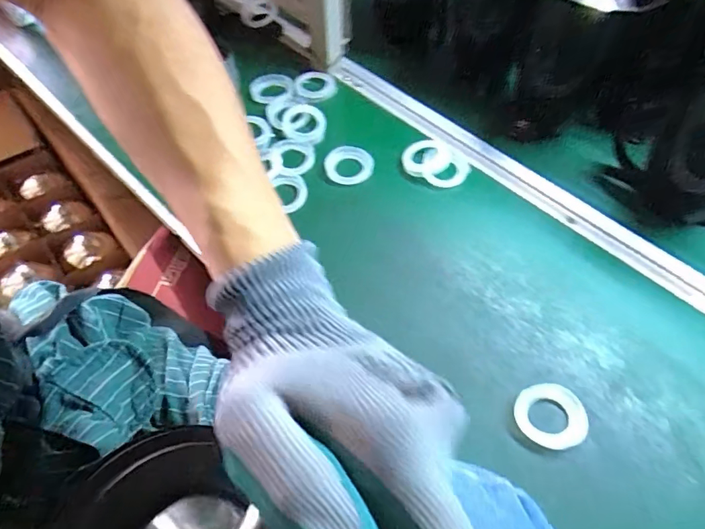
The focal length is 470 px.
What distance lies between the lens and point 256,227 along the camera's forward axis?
0.699 ft

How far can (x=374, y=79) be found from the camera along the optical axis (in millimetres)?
703

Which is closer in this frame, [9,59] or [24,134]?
[9,59]

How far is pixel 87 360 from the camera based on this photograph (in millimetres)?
341

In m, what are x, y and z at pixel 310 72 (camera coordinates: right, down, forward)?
(-0.062, -0.285, 0.694)

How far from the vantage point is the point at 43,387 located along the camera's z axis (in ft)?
1.057

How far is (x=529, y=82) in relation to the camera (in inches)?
24.49

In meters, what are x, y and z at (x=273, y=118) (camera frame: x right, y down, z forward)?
(-0.110, -0.203, 0.652)

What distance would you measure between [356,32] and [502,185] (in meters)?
0.434

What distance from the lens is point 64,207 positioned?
2.965 ft

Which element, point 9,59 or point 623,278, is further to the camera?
point 9,59

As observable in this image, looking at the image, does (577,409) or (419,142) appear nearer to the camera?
(577,409)

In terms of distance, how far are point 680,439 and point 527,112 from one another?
43.1cm

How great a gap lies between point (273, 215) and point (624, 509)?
40.5cm

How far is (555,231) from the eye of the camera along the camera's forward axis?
0.570 meters

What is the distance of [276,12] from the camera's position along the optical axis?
0.768 m

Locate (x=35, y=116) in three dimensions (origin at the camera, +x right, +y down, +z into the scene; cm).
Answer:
(-65.1, -30.5, 96.4)

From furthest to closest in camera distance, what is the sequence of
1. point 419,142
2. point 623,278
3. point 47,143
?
point 47,143
point 419,142
point 623,278

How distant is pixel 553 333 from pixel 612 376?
0.066m

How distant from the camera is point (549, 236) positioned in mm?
565

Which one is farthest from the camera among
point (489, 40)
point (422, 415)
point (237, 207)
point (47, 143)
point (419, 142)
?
point (47, 143)

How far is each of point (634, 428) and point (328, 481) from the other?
413 mm

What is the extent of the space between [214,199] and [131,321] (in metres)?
0.246
